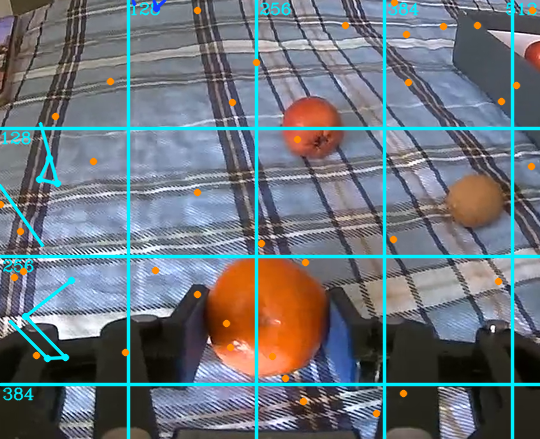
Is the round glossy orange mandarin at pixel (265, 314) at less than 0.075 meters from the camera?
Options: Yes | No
No
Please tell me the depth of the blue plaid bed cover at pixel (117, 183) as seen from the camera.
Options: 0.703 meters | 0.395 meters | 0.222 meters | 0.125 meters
0.222 meters
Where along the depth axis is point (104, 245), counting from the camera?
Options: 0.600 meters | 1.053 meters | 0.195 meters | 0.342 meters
0.195 meters
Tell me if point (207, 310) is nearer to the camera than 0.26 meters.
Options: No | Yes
Yes
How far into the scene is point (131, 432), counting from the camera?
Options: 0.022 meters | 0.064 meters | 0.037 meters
0.064 meters
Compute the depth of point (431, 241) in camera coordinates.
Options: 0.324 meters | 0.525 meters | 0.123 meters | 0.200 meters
0.200 meters
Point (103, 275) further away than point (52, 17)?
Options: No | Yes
No
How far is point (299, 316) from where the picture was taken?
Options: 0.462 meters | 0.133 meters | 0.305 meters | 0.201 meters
0.133 meters
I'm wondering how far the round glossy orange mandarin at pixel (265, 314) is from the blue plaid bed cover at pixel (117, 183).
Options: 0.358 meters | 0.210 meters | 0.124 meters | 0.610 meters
0.124 meters
